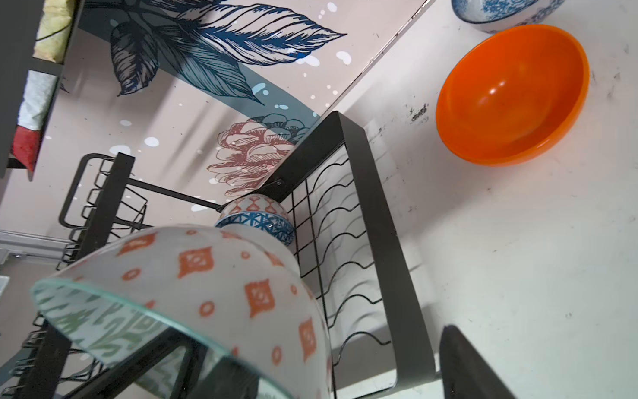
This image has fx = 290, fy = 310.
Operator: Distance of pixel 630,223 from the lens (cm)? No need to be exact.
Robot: 18 centimetres.
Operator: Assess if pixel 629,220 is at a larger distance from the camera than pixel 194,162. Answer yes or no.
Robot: No.
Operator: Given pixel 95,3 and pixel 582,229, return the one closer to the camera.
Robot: Pixel 582,229.
